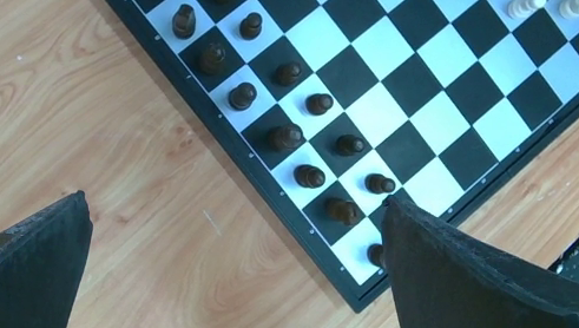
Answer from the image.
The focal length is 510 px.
From where this photo was taken, how far away is the surface at (143, 189)?
[A] 0.233 meters
[B] 0.147 meters
[C] 0.370 meters
[D] 0.093 meters
Answer: C
From where this photo was taken, how far away is the chessboard at (390, 47)?
[A] 0.217 meters
[B] 0.387 meters
Answer: B
From where this photo was taken, how far away is the surface at (199, 30)?
[A] 0.187 meters
[B] 0.357 meters
Answer: B
